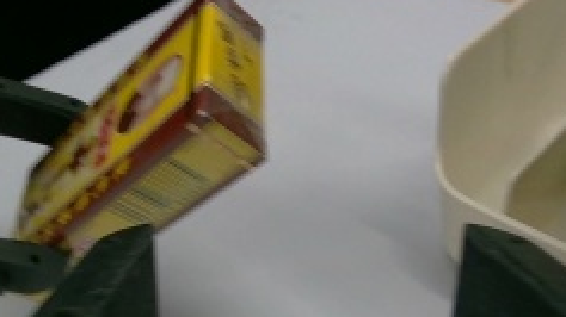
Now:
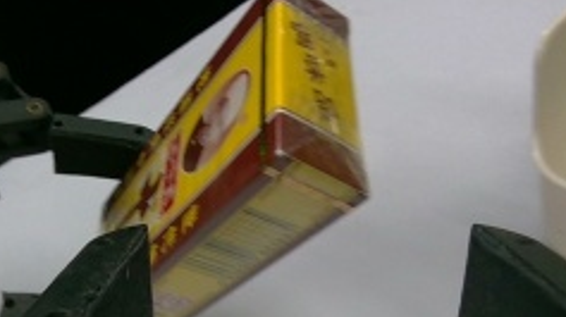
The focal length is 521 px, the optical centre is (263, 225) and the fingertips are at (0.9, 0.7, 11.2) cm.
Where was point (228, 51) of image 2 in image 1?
[163, 39]
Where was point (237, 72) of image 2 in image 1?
[171, 56]
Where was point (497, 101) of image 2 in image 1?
[411, 115]
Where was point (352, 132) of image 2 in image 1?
[258, 110]
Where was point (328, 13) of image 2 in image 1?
[248, 20]
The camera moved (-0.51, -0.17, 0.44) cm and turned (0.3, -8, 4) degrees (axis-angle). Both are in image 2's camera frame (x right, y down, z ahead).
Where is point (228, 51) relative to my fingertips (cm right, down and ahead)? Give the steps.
In image 1: (163, 39)
Lens distortion: small
With the camera's turn undone = (163, 39) rotated by (-0.3, 8, -4) degrees = (225, 50)
Shift in x = 225 - 228 = -3 px, too small to triangulate
Depth ≈ 13.8 cm
Right of the camera = (x - centre x) * depth / focal length = (228 - 263) * 13.8 / 521 = -0.9 cm
Down from the camera = (y - centre y) * depth / focal length = (51 - 225) * 13.8 / 521 = -4.6 cm
Offset = (right, down, depth) - fingertips = (-0.9, -4.6, 13.8) - (0.9, 0.7, 11.2) = (-1.8, -5.3, 2.6) cm
Would the fingertips close on that exact spot? no
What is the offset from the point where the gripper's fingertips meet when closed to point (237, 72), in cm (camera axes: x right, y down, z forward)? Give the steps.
In image 1: (171, 56)
Lens distortion: small
With the camera's turn undone = (171, 56) rotated by (-0.3, 8, -4) degrees = (234, 66)
Shift in y = 66 - 72 = -6 px, too small to triangulate
Depth ≈ 12.6 cm
Right of the camera = (x - centre x) * depth / focal length = (237 - 263) * 12.6 / 521 = -0.6 cm
Down from the camera = (y - centre y) * depth / focal length = (72 - 225) * 12.6 / 521 = -3.7 cm
Offset = (right, down, depth) - fingertips = (-0.6, -3.7, 12.6) - (0.9, 0.7, 11.2) = (-1.5, -4.4, 1.4) cm
Would the fingertips close on that exact spot? no
